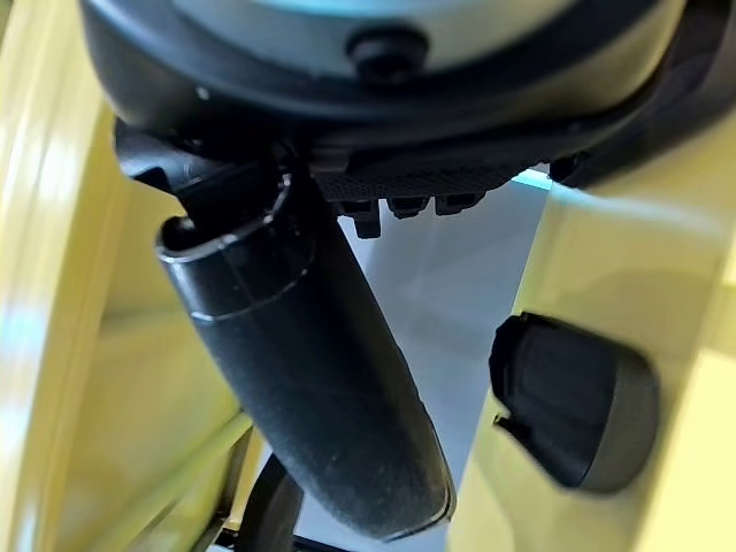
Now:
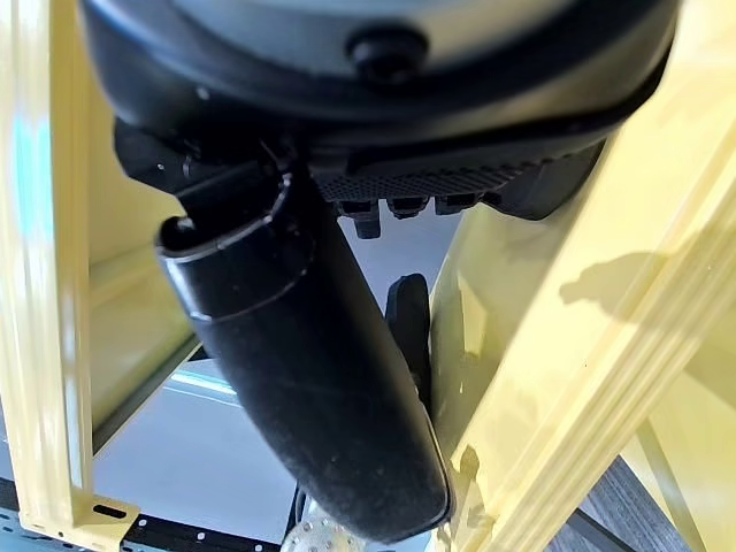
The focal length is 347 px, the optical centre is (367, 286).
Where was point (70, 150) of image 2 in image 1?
[45, 502]
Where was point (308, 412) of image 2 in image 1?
on the gripper
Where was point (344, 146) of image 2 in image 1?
on the gripper
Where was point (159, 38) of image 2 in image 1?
on the gripper
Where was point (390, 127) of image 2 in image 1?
on the gripper
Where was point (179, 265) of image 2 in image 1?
on the gripper
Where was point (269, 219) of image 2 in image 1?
on the gripper
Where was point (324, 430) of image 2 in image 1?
on the gripper
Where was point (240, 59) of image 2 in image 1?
on the gripper
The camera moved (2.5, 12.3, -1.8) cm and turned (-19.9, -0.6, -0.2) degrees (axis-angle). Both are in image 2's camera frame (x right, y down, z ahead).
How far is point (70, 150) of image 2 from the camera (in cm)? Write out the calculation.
Match in image 1: (45, 502)
Lens distortion: small
With the camera's turn undone = (45, 502) rotated by (19.9, 0.6, 0.2) degrees = (93, 358)
Shift in y = 358 - 150 = 208 px
Pixels from centre = 358 - 286 = 72 px
Depth = (focal length × move down - pixels from centre × move ahead) / shift = (347 × 12.3 - 72 × (-1.8)) / 208 = (4268.1 - (-129.6)) / 208 = 4397.7 / 208 = 21.1 cm
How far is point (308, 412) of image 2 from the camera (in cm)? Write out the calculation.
Match in image 1: it moves with the camera, so can't triangulate
Depth ≈ 7.3 cm
